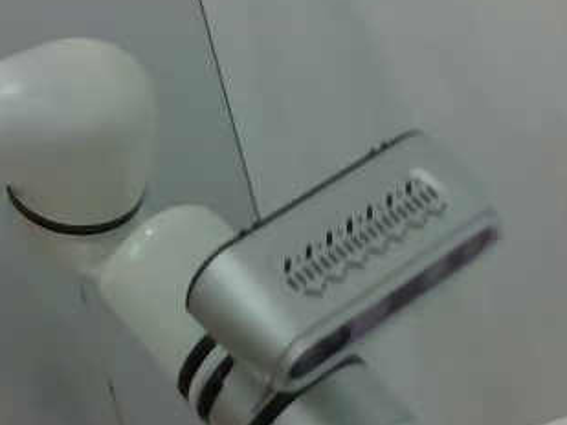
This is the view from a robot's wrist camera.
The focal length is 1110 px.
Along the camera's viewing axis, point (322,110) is 5.5 feet out.
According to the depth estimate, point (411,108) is 4.6 feet from the camera.
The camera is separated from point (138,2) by 6.7 feet.
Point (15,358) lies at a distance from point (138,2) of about 2.2 feet.
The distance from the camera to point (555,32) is 3.5 feet.
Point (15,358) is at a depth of 6.5 feet.
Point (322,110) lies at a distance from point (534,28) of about 2.0 feet.
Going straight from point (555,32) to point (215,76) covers 3.6 feet.
